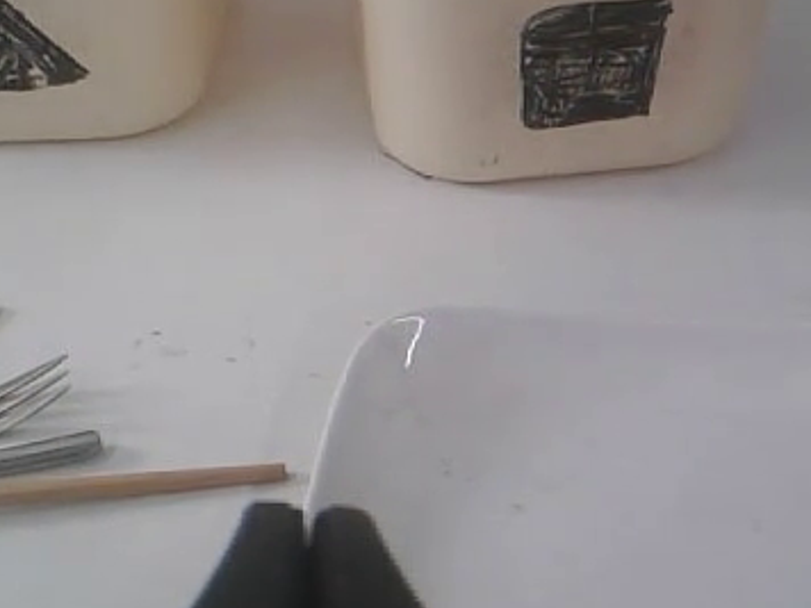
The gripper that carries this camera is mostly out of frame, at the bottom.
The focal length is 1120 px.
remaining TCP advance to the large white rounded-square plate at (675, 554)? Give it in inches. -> 6.8in
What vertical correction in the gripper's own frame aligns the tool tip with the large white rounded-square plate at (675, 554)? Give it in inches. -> 4.4in down
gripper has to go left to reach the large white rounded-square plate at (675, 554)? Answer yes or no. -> No
